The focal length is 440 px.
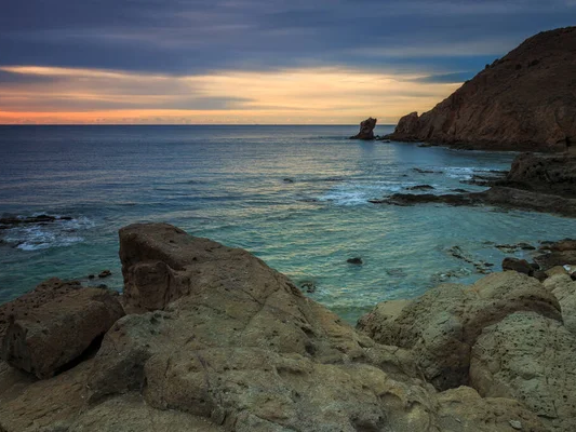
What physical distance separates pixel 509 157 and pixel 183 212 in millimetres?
48153

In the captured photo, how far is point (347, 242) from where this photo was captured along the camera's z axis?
19.6 metres

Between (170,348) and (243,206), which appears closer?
(170,348)

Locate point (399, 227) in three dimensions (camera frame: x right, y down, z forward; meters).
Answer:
(5.68, 0.58, 22.09)

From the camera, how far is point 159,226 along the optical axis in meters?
8.45

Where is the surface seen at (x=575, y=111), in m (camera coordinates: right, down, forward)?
(40.15, -14.56, 59.87)

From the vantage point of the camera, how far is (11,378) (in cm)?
516

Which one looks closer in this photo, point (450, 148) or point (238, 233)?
point (238, 233)

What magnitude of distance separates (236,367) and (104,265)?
1384cm

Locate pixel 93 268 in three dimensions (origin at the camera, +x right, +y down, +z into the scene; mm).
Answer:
(-7164, 1932, 16272)

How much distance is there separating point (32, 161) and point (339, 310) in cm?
5750

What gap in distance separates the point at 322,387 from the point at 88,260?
49.8 ft

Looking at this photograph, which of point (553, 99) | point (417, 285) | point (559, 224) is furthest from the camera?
point (553, 99)

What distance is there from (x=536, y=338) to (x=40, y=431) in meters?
6.39

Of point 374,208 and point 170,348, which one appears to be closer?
point 170,348

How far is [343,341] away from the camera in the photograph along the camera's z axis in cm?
583

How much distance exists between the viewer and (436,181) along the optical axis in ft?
124

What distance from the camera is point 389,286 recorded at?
1417cm

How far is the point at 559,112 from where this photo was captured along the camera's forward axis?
201ft

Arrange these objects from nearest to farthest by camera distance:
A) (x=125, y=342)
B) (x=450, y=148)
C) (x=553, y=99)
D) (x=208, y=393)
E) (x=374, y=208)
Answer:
(x=208, y=393) < (x=125, y=342) < (x=374, y=208) < (x=553, y=99) < (x=450, y=148)

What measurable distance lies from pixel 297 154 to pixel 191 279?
7085 cm

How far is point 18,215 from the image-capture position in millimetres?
25097

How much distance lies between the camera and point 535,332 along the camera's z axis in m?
6.51
